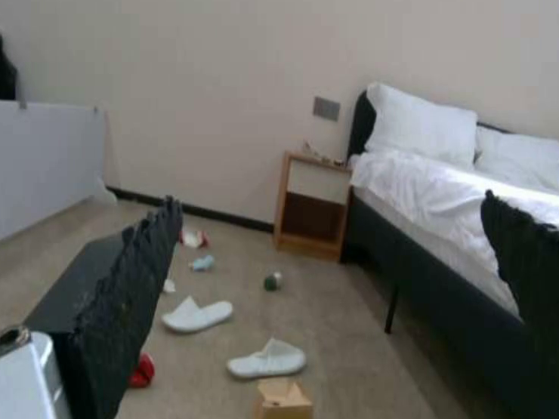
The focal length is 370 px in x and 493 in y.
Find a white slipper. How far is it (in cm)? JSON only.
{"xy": [279, 358], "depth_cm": 114.5}
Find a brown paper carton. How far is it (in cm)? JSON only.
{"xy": [284, 410], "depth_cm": 86.5}
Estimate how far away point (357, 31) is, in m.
2.403
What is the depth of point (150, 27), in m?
2.240
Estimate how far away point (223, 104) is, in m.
2.368
